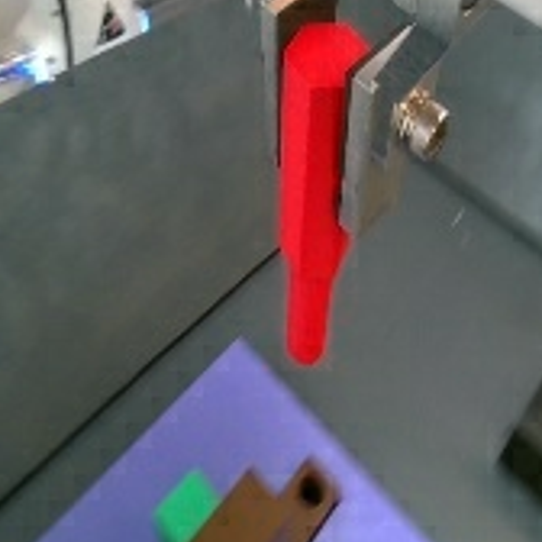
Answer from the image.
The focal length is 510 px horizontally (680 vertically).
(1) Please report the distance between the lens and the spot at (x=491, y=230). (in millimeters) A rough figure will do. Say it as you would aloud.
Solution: six hundred millimetres
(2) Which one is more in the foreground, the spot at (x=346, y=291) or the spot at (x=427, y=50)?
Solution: the spot at (x=427, y=50)
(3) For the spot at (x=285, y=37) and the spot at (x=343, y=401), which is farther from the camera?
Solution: the spot at (x=343, y=401)
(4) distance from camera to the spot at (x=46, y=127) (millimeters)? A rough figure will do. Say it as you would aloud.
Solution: four hundred thirty-seven millimetres
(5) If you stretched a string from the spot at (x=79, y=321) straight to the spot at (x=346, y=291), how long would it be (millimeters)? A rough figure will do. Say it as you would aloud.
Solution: two hundred sixty-five millimetres
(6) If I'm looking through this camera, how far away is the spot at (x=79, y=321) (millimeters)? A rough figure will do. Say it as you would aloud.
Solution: four hundred forty-five millimetres
